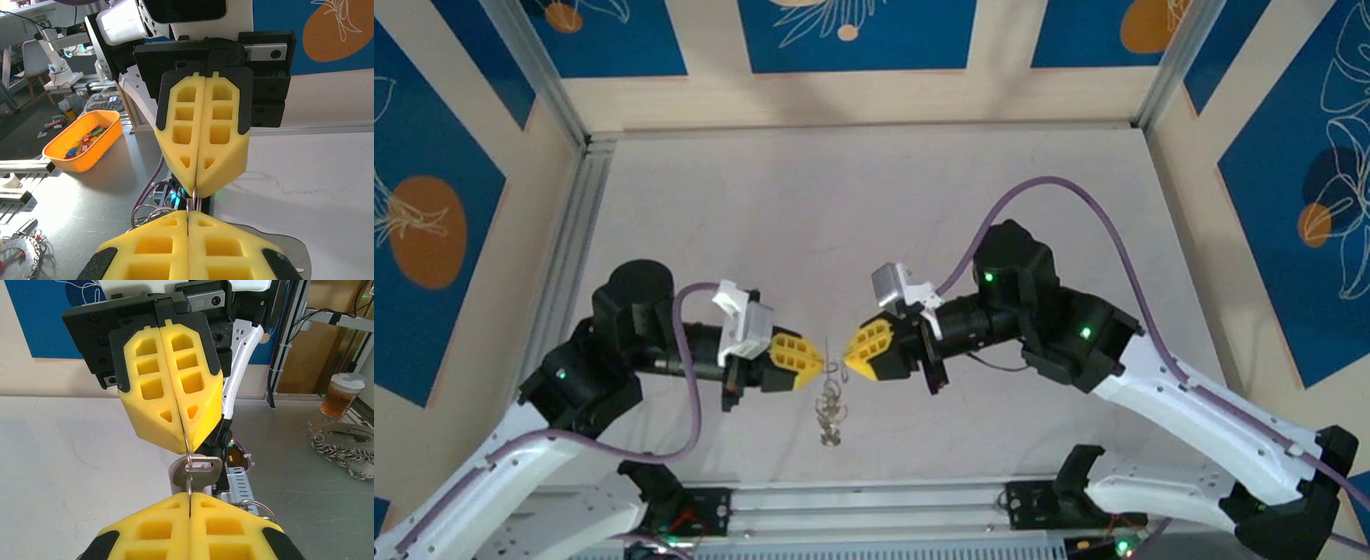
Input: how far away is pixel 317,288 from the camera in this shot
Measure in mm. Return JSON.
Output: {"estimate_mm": 778}
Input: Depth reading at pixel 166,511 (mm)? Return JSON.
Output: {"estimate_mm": 75}
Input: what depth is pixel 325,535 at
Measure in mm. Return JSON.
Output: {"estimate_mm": 433}
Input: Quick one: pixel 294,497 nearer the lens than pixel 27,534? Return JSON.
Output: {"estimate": false}
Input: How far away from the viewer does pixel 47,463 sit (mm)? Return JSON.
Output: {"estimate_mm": 542}
